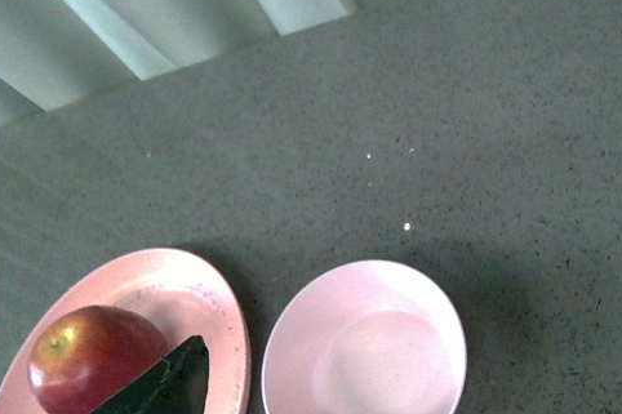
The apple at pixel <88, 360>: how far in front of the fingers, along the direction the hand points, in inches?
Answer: around 6.4 in
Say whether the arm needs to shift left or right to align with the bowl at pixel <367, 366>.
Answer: left
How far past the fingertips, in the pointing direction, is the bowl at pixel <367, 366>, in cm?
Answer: around 16.2 cm
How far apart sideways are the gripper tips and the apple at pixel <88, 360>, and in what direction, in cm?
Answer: left 19.1 cm
